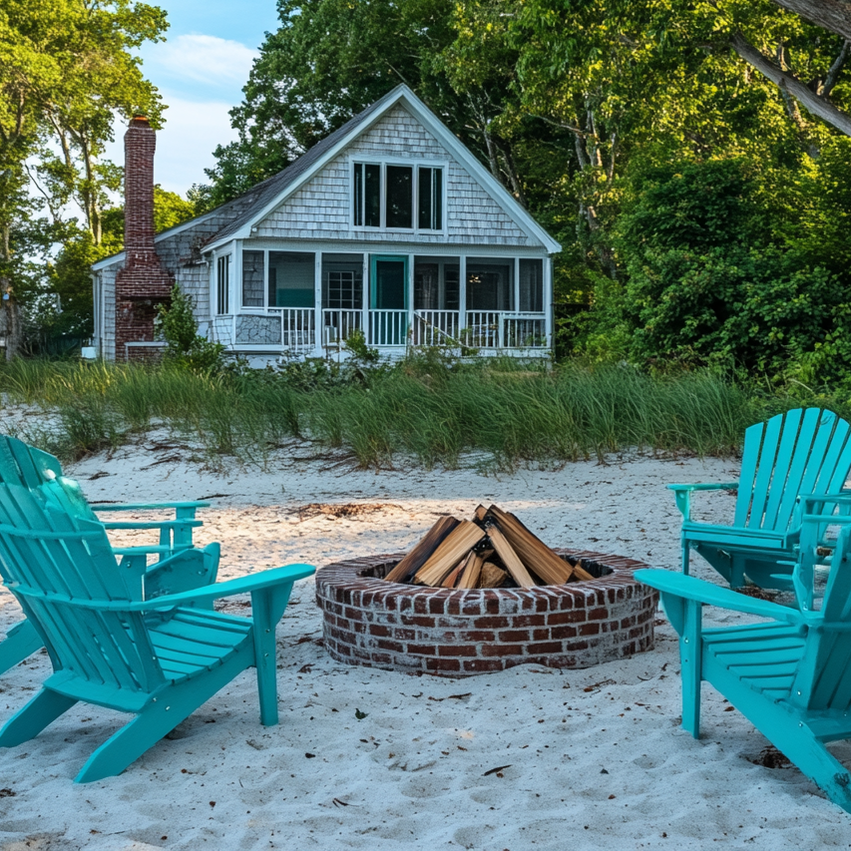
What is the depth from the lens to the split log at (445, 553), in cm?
430.9
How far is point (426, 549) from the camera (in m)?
4.434
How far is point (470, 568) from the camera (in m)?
4.227
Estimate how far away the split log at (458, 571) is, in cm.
423.4
